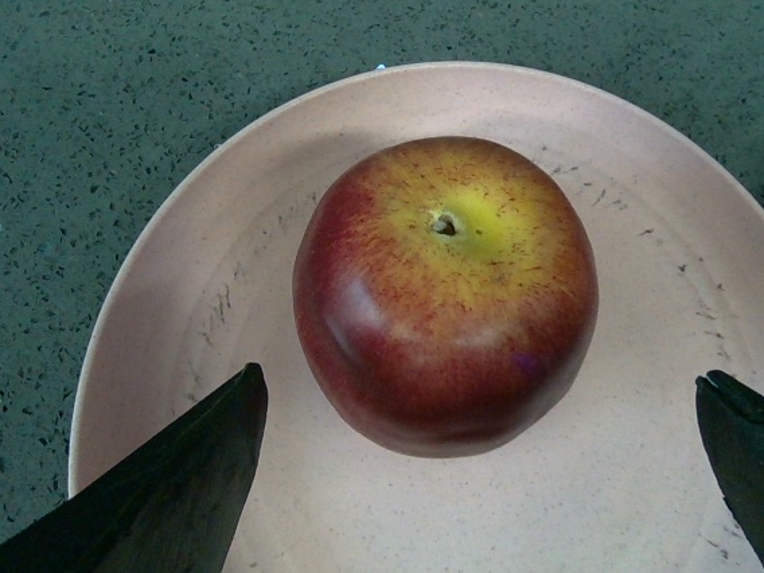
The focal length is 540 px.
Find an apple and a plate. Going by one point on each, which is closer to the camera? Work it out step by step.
Apple: at (447, 283), depth ≈ 11.1 cm
Plate: at (601, 498), depth ≈ 16.6 cm
Comparison: 11.1 < 16.6
Closer: apple
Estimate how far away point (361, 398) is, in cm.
11.5
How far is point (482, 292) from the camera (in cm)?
11.1
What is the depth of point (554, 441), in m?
0.171
